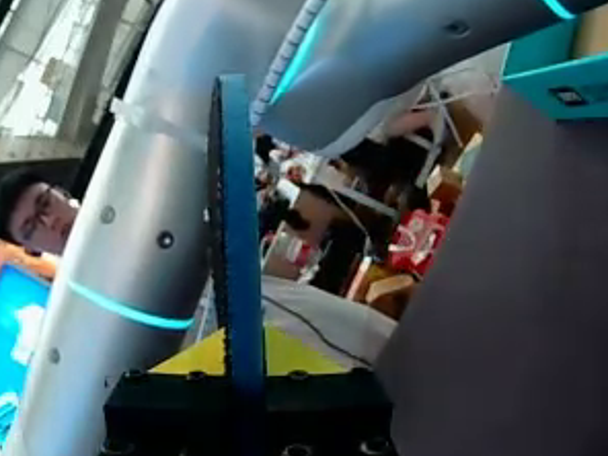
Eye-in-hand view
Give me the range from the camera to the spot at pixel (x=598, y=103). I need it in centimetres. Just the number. 51
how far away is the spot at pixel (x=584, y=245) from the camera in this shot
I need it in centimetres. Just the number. 52
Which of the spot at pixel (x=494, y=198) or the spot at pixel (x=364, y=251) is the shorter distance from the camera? spot at pixel (x=494, y=198)
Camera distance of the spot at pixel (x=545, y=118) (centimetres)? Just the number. 69
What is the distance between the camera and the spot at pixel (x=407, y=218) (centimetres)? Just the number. 205
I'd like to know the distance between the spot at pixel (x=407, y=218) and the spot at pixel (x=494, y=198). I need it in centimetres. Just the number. 128
